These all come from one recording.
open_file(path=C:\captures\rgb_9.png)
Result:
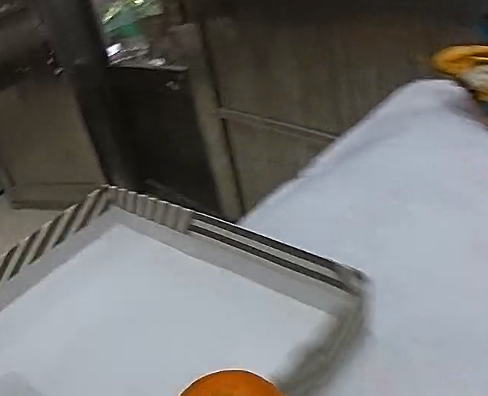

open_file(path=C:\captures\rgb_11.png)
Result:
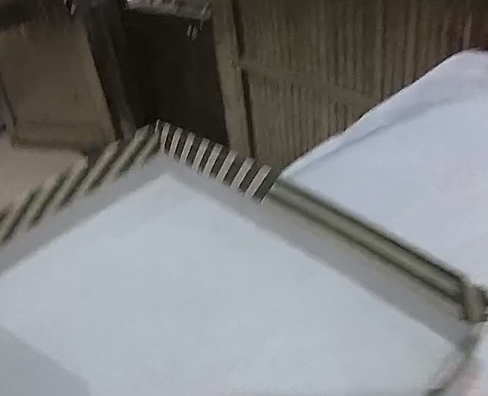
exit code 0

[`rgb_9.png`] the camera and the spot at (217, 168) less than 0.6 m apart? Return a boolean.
false

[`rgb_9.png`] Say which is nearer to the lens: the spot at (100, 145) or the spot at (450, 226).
the spot at (450, 226)

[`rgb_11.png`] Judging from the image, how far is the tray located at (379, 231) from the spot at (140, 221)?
0.142 m

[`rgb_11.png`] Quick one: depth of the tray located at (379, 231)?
0.189 m

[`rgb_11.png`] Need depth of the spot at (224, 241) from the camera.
0.245 m

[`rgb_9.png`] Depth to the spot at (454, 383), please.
0.190 m

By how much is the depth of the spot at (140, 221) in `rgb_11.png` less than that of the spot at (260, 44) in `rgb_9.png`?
0.686 m

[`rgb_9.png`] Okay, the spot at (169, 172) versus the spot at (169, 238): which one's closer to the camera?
the spot at (169, 238)

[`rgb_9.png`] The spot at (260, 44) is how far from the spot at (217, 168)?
0.450 m

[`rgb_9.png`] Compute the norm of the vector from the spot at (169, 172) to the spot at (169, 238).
1.568 m

